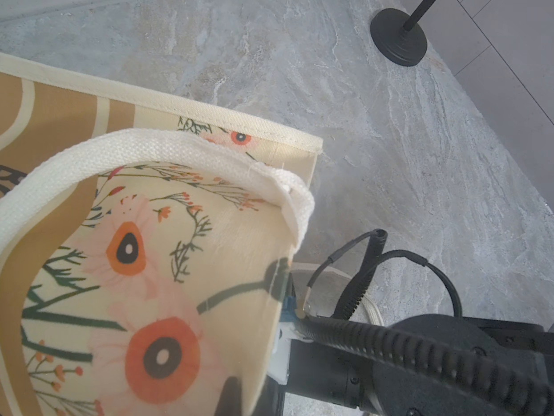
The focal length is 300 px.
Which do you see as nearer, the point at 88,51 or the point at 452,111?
the point at 88,51

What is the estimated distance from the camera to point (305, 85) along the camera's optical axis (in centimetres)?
47.2

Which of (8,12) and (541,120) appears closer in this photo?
(8,12)

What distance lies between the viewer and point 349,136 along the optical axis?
47.3 cm

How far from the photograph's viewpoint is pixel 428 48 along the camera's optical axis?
0.632m

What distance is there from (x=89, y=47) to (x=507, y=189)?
698 mm

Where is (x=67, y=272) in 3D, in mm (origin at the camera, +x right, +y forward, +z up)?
(-95, 125, -28)

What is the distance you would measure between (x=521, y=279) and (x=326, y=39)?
1.578 feet

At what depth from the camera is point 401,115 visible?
0.534 metres

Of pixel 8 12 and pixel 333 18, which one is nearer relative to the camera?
pixel 8 12

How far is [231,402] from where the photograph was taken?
7.8 cm

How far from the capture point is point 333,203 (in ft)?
1.388

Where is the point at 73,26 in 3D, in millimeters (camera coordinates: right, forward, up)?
(-262, 361, 218)

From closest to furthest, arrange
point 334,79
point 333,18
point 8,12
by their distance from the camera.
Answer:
point 8,12 → point 334,79 → point 333,18

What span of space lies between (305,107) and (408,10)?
0.406 meters

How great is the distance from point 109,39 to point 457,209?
0.566 m

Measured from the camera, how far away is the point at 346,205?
43.1 centimetres

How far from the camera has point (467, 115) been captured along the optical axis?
0.608 meters

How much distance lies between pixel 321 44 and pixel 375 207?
27.3 centimetres

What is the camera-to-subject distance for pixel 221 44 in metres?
0.439

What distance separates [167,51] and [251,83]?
12.3cm

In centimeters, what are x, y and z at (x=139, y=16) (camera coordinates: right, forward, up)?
(-19.4, 40.3, 25.0)

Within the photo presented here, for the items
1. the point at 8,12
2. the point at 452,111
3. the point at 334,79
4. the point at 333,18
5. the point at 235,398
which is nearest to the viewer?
the point at 235,398
